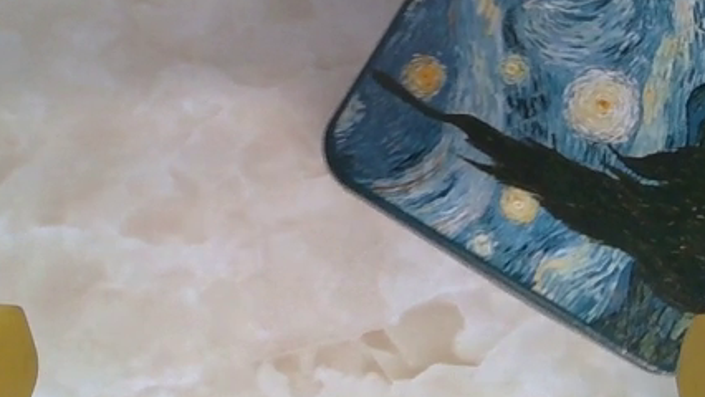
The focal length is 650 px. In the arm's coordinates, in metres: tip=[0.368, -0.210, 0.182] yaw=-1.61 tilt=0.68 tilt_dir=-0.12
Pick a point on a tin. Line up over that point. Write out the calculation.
Tin: at (628, 35)
Going straight down, the gripper lands at: (330, 287)
Offset right in the picture ~ 0.090 m
Offset up in the picture ~ 0.079 m
Picture right, in the arm's axes = (cos(yaw), sin(yaw)) = (cos(-1.61), sin(-1.61)) = (-0.039, -0.999)
Picture up, in the arm's axes = (-sin(yaw), cos(yaw)) = (0.999, -0.039)
Move = offset right * picture right + offset up * picture up = 0.090 * (-0.039, -0.999) + 0.079 * (0.999, -0.039) = (0.075, -0.093) m
Target = tip + move = (0.368, -0.210) + (0.075, -0.093) = (0.443, -0.303) m
Distance to move = sqrt(0.075**2 + (-0.093)**2) = 0.119 m
Lined up before the move (within 0.02 m)? 0.119 >= 0.02, so no
